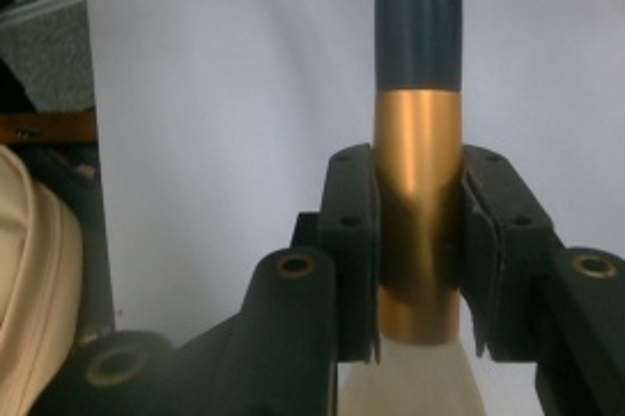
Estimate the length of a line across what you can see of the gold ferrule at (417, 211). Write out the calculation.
True span ≈ 4.3 cm
Endpoints: (417, 90), (417, 343)
Apparent span = 343 - 90 = 253 px
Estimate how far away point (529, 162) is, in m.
0.21
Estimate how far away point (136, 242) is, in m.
0.21
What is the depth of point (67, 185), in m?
0.30
